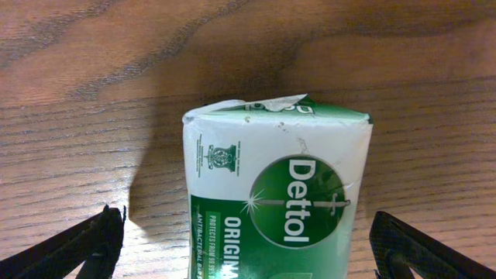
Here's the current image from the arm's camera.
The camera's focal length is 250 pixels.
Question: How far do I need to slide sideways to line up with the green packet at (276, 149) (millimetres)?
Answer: 9 millimetres to the right.

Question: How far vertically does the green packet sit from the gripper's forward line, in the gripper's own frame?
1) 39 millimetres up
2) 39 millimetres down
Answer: 1

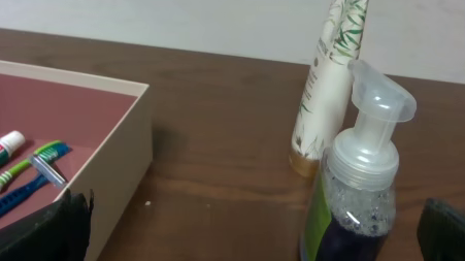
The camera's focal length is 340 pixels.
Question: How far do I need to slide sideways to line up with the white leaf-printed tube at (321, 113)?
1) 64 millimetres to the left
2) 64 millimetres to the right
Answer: 2

